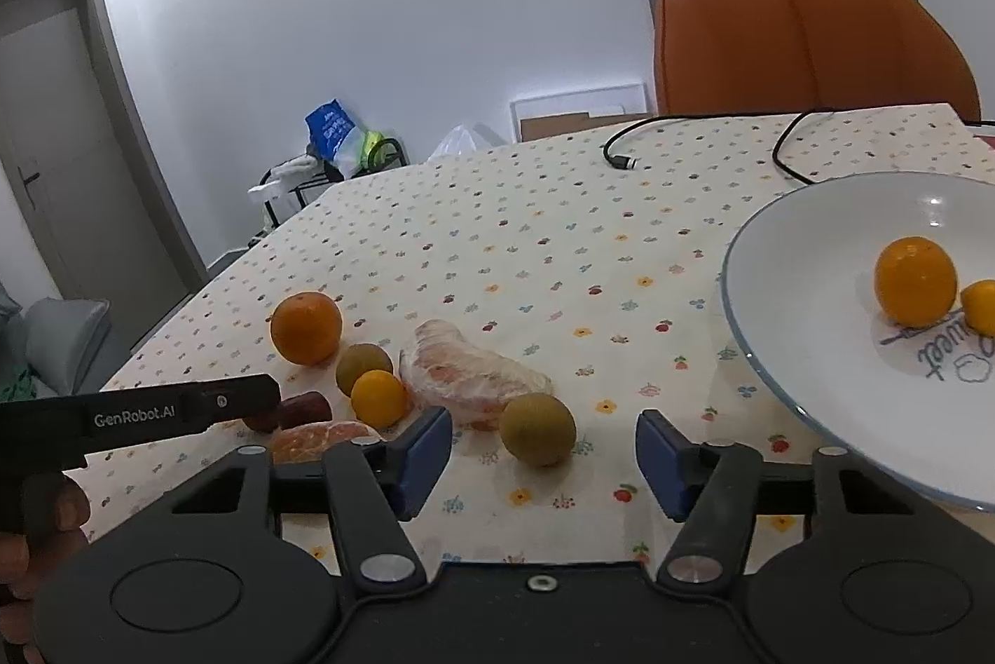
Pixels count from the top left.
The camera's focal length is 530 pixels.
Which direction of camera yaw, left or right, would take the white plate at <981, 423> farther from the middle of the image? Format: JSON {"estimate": "left"}
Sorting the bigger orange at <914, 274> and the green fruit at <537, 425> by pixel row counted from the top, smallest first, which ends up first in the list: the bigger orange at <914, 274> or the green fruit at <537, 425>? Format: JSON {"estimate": "the bigger orange"}
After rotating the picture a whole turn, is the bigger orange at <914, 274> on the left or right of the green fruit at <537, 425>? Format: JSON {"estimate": "right"}
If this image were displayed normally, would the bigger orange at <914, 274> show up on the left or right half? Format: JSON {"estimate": "right"}
